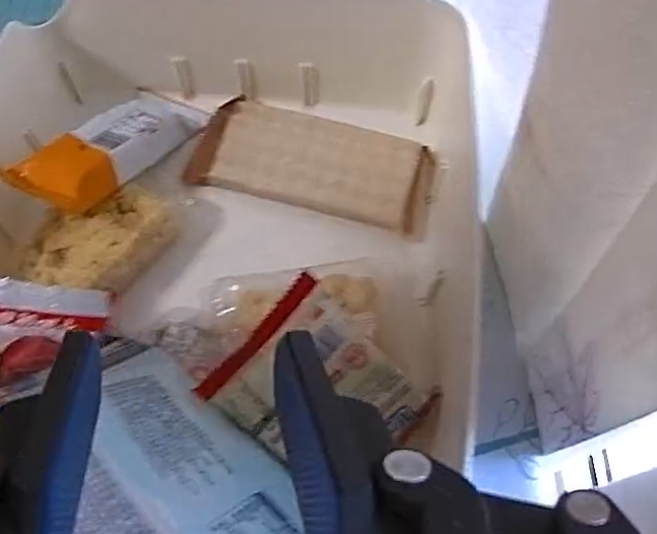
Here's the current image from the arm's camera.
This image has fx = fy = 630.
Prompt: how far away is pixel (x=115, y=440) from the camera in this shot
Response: About 20.6 centimetres

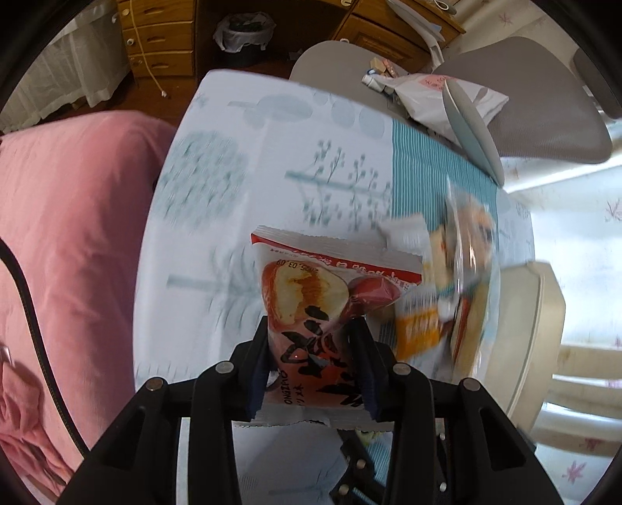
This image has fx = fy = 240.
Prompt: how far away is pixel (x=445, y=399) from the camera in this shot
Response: About 6.3 centimetres

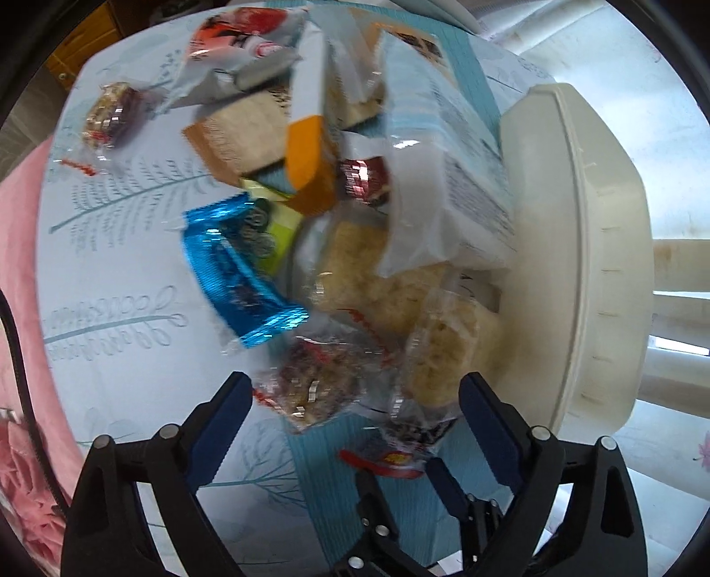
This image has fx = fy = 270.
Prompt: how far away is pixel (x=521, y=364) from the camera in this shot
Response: About 16.3 centimetres

